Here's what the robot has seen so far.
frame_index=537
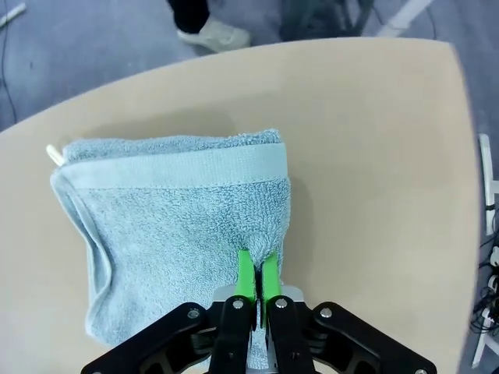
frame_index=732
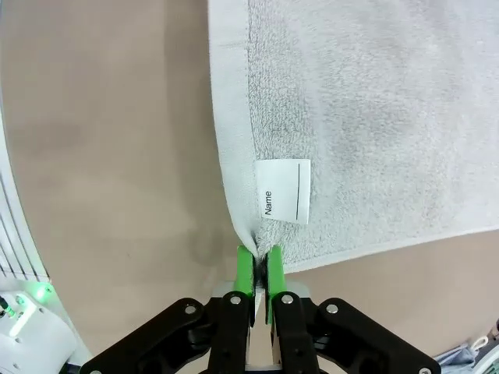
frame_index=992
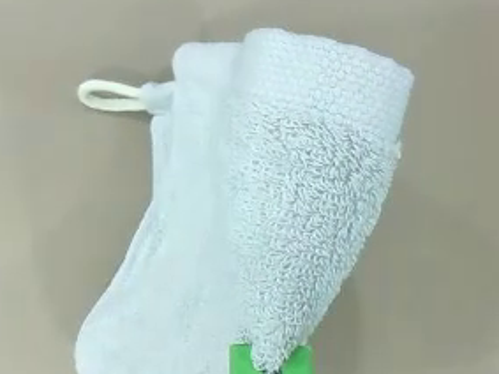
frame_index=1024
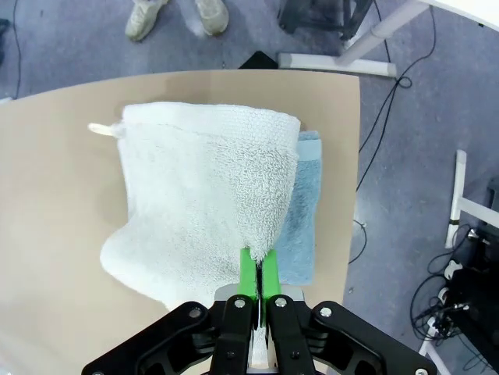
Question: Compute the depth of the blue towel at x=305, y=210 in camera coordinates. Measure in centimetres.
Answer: Around 26 cm.

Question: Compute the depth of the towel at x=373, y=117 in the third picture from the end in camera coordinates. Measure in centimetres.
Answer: Around 14 cm.

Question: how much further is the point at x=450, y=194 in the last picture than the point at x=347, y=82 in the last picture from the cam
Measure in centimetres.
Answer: Around 89 cm.

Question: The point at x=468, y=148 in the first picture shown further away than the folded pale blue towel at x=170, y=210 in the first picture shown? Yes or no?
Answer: Yes.

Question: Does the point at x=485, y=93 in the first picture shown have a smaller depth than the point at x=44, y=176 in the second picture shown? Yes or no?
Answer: No.

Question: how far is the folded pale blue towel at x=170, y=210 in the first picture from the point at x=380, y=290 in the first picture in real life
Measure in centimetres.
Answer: Around 18 cm.

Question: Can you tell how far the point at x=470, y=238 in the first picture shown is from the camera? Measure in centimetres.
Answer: Around 20 cm.

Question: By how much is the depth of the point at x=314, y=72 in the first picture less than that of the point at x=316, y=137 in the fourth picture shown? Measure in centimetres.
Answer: 6 cm.

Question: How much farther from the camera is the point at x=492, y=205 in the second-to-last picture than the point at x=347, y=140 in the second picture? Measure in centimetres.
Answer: 17 cm.

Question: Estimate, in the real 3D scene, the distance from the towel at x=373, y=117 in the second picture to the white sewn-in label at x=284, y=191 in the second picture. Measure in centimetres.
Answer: Around 7 cm.

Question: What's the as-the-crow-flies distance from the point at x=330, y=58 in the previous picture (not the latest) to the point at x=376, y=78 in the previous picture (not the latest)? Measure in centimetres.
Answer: Around 1 cm.

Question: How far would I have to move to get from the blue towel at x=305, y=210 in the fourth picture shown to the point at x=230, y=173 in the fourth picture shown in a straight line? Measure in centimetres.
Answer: Around 13 cm.

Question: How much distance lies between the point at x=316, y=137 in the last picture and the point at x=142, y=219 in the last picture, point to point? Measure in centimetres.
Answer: Around 17 cm.

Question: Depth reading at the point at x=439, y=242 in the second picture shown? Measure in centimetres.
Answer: Around 21 cm.

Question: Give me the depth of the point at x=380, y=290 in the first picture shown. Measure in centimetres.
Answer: Around 21 cm.

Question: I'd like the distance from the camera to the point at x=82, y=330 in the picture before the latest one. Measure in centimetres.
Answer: Around 31 cm.

